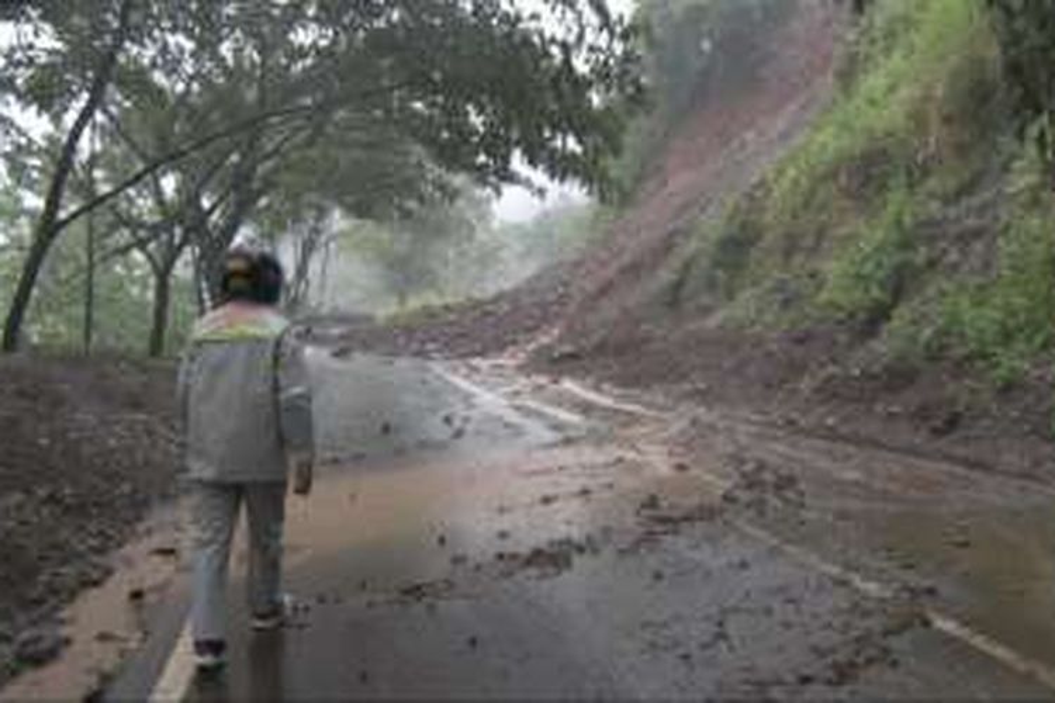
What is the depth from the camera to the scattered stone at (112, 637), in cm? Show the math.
Opposite edges: (95, 638), (125, 639)
True size parallel to the image plane ≈ 15.7 cm
Size in the image = √((125 − 95)² + (639 − 638)²) = 30 px
Focal length ≈ 1710 px
Depth = focal length × true size / size in the image = 1710 × 15.7 / 30 = 894.9 cm
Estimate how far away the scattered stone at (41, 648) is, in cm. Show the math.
Opposite edges: (17, 662), (66, 634)
True size parallel to the image plane ≈ 28.9 cm
Size in the image = √((66 − 17)² + (662 − 634)²) = 56 px
Depth = focal length × true size / size in the image = 1710 × 28.9 / 56 = 882.5 cm
